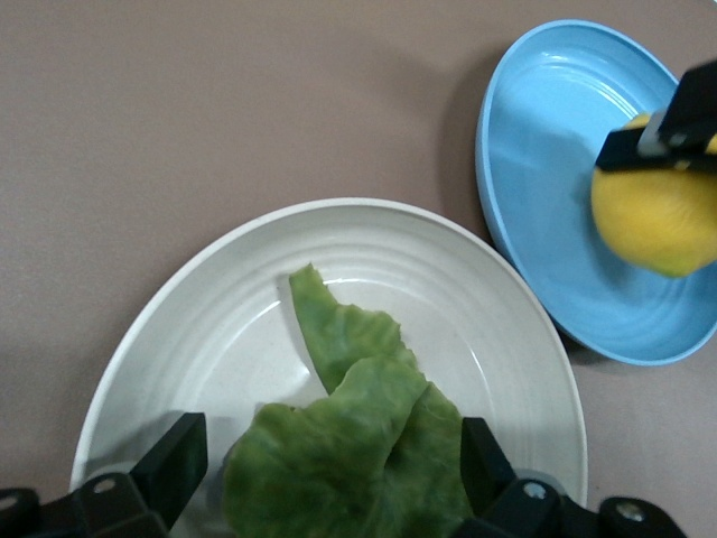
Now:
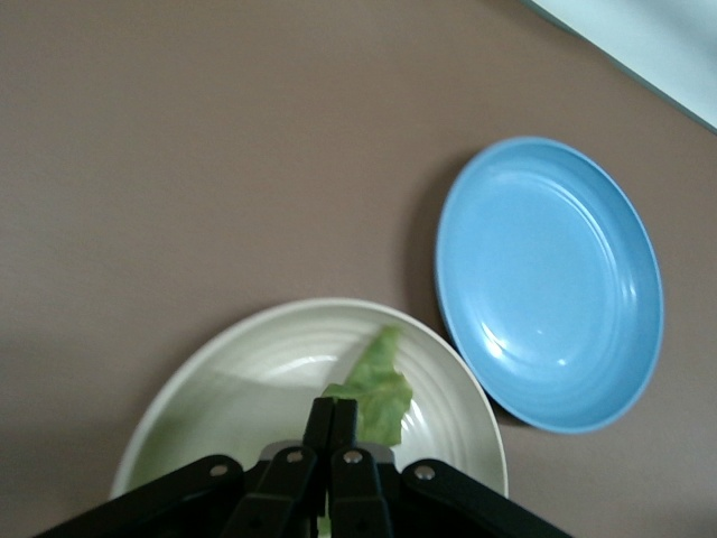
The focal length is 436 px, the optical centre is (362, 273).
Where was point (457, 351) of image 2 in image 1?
[514, 267]
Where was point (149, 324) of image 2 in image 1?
[121, 239]
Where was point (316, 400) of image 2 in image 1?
on the gripper
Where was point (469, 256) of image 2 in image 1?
[513, 163]
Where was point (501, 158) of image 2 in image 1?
[544, 46]
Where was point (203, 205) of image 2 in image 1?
[184, 92]
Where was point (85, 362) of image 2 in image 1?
[36, 288]
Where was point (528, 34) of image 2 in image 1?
out of view
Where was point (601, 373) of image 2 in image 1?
[670, 301]
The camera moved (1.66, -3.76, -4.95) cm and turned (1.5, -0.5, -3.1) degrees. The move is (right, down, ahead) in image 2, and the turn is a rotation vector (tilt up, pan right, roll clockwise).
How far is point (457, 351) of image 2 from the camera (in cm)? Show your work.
In image 1: (514, 267)
Lens distortion: small
With the camera's turn undone = (514, 267) rotated by (-1.5, 0.5, 3.1) degrees = (518, 287)
Parallax in y = 287 − 351 = -64 px
Pixels from centre = 287 − 273 = 14 px
Depth = (focal length × move down − pixels from centre × move ahead) / parallax = (436 × (-3.76) − 14 × (-4.95)) / (-64) = (-1639.36 − (-69.3)) / (-64) = -1570.06 / (-64) = 24.5 cm
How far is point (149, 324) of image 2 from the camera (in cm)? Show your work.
In image 1: (121, 239)
Lens distortion: small
With the camera's turn undone = (121, 239) rotated by (-1.5, 0.5, 3.1) degrees = (128, 238)
Parallax in y = 238 − 324 = -86 px
Pixels from centre = 238 − 273 = -35 px
Depth = (focal length × move down − pixels from centre × move ahead) / parallax = (436 × (-3.76) − (-35) × (-4.95)) / (-86) = (-1639.36 − 173.25) / (-86) = -1812.61 / (-86) = 21.1 cm
